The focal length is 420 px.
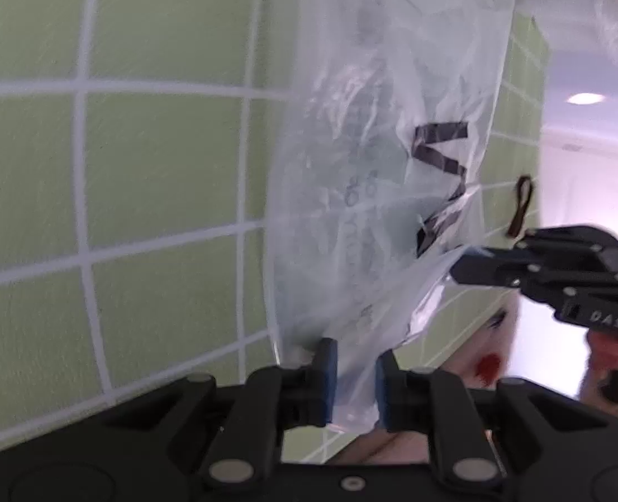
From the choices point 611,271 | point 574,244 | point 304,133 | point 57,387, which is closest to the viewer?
point 57,387

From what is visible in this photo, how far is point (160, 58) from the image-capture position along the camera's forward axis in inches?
3.59

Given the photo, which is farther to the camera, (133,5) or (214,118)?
(214,118)

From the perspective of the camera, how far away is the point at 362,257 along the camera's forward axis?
0.180 metres

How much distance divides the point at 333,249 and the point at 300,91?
0.064 metres

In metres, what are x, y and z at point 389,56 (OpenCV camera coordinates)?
(0.032, -0.082, 0.158)

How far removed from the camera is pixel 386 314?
19.0 centimetres

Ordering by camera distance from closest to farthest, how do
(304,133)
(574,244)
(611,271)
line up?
(304,133) → (611,271) → (574,244)

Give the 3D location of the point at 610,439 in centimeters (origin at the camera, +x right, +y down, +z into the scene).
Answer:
(5.5, 3.6, 5.5)

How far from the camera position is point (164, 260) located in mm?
109

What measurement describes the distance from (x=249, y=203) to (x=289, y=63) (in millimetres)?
47

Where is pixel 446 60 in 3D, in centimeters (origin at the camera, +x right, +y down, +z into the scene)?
(7.0, -10.1, 19.2)

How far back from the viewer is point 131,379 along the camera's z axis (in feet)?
0.355

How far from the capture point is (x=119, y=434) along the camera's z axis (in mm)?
67

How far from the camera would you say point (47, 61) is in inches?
2.78

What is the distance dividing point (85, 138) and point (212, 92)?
0.124ft

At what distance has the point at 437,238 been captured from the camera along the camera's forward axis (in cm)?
22.8

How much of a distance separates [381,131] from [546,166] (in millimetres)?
2917

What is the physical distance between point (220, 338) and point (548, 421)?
0.327 ft

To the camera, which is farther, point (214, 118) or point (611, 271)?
point (611, 271)

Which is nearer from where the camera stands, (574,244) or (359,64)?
(359,64)

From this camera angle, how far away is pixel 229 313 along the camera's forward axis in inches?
5.18

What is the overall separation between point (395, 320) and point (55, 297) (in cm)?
14.9
